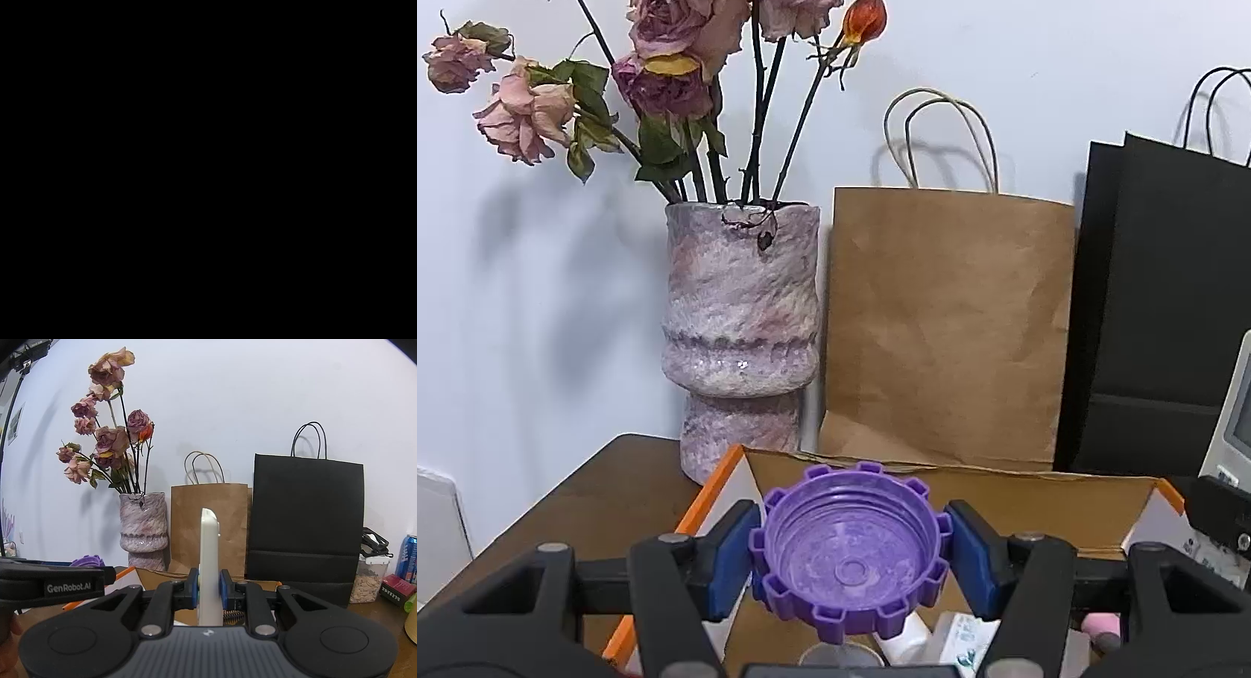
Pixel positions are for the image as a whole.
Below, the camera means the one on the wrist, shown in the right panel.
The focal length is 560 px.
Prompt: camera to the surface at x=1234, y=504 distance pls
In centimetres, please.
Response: The surface at x=1234, y=504 sits about 13.2 centimetres away.

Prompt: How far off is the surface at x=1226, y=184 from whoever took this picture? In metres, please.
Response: Estimated at 0.342 metres.

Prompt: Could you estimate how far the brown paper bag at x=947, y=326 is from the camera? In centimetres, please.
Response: About 44.2 centimetres.

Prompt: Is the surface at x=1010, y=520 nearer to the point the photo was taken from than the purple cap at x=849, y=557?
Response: No

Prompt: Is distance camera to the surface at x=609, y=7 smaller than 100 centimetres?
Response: Yes

